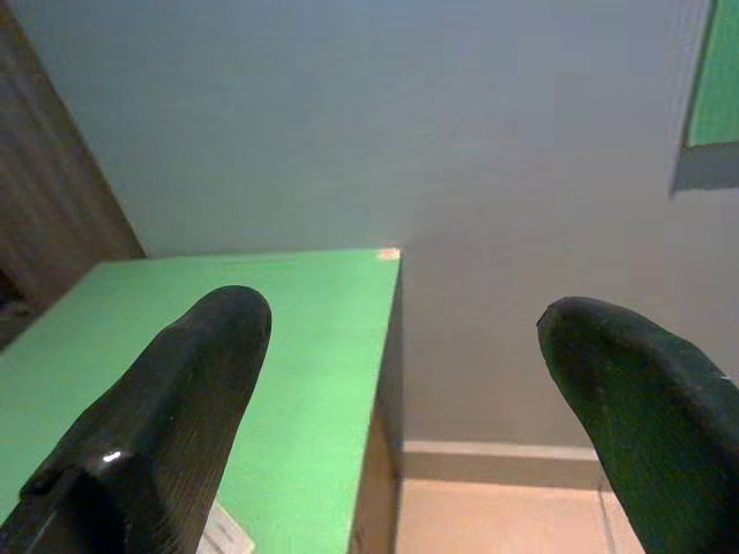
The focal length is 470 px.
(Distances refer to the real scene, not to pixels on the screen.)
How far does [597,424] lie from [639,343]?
0.018 metres

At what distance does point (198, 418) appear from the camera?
0.069 m

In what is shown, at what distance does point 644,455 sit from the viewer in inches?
2.79

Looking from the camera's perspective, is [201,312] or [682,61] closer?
[201,312]

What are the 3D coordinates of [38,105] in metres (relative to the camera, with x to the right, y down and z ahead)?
(-0.507, -0.262, 0.707)

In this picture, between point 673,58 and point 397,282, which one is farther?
point 397,282

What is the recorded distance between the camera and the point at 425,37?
0.444 meters

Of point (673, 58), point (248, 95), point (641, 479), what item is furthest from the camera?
point (248, 95)

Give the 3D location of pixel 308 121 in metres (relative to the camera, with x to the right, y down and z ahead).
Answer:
(-0.072, -0.171, 0.513)

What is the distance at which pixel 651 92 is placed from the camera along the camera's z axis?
44.0 cm

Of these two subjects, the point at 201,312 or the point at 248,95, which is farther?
the point at 248,95

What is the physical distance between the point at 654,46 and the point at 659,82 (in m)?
0.034

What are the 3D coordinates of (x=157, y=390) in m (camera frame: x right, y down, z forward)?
(-0.029, 0.015, 0.062)

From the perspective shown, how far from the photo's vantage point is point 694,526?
0.203 feet

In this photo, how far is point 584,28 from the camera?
418 millimetres

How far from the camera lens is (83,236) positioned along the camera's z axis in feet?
2.830

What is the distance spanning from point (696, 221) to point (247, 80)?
1.664 ft

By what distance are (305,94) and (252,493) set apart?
0.384m

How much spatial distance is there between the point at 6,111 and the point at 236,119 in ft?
1.527

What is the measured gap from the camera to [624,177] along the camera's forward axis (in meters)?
0.496

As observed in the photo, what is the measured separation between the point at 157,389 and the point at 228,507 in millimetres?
340

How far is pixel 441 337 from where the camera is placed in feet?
2.255

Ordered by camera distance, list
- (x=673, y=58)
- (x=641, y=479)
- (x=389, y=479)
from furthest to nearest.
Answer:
(x=389, y=479), (x=673, y=58), (x=641, y=479)
